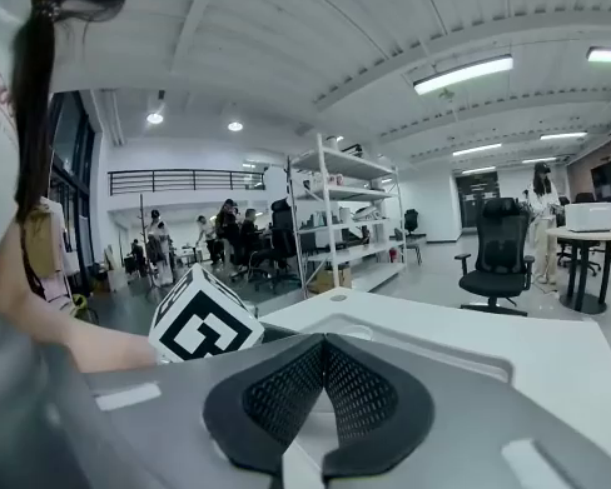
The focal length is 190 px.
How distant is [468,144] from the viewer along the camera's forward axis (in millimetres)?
2781

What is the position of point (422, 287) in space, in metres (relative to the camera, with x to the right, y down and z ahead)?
(1.330, 0.492, 1.876)

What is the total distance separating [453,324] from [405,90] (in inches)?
99.18

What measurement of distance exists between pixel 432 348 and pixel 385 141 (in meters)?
3.466

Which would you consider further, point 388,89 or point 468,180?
point 468,180

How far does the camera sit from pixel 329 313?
406 millimetres

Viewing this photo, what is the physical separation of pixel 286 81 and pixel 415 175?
414.3 cm

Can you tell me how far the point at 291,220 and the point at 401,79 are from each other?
195.4 centimetres

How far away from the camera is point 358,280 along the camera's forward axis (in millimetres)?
2032

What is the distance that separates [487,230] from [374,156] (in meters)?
2.197

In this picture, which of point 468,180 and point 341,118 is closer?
point 341,118

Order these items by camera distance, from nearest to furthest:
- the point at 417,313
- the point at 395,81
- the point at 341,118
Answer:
the point at 417,313 < the point at 395,81 < the point at 341,118

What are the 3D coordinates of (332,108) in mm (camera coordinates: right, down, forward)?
(297, -1720, 2059)

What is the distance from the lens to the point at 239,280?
2.535m

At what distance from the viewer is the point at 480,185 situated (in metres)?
3.303

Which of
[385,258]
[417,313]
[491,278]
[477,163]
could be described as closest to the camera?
[417,313]

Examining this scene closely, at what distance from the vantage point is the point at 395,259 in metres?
2.661

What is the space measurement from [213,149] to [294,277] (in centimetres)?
549.7

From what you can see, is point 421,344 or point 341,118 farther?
point 341,118

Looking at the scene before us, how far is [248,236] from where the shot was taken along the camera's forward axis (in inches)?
98.48

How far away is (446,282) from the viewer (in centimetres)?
185.5

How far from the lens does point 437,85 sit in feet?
3.709

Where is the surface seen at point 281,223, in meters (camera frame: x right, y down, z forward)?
(-0.277, -0.240, 2.122)
